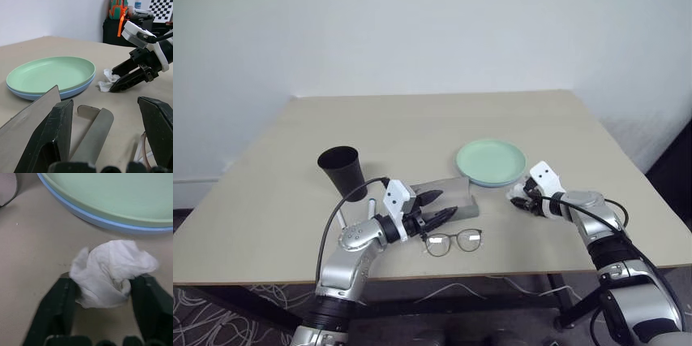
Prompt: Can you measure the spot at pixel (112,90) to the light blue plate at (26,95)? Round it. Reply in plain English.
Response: Looks like 17 cm.

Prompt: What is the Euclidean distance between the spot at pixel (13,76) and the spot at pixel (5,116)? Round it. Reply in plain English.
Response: approx 12 cm

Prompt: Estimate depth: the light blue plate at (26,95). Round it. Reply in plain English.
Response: 26 cm, roughly.

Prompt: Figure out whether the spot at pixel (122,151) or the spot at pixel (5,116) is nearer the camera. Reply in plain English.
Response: That's the spot at pixel (122,151).

